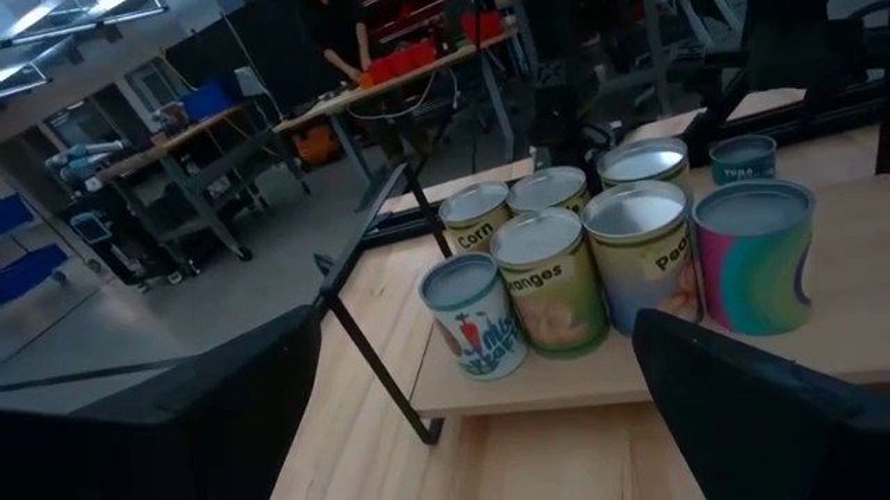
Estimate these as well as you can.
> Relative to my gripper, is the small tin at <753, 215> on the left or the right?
right
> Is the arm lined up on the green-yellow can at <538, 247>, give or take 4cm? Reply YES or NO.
NO
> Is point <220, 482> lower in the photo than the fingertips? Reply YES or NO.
YES
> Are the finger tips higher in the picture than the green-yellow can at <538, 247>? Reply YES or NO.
NO
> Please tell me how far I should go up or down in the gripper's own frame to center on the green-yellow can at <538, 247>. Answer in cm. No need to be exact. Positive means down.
5
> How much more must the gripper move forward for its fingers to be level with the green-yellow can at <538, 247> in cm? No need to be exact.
20
